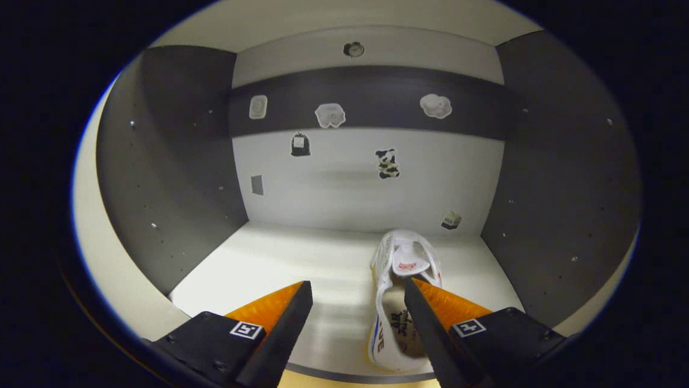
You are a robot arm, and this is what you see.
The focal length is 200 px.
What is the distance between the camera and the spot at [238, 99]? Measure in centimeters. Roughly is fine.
29 centimeters.
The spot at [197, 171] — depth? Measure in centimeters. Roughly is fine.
25 centimeters.
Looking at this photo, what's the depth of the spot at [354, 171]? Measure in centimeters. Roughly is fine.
32 centimeters.
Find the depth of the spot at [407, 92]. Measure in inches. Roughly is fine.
10 inches.
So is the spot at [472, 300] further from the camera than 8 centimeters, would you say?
Yes.
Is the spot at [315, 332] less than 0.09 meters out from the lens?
No.
